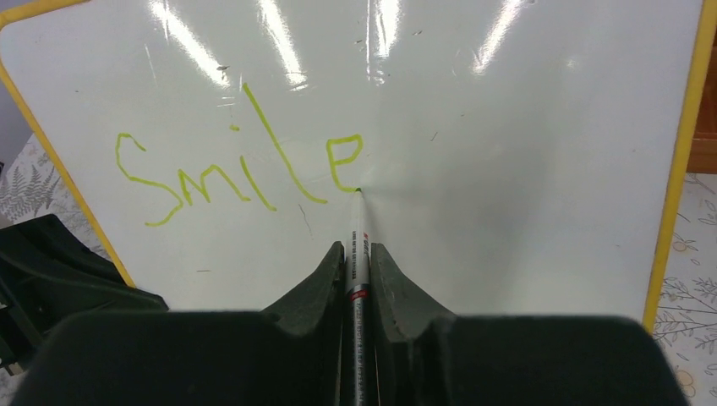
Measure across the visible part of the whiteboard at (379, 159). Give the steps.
True size ≈ 33.7 cm
Edge pixels: (59, 159), (670, 159)
Size in the image = 670 - 59 = 611 px
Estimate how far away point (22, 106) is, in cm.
21.3
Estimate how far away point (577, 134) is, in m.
0.167
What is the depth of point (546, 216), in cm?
19.0
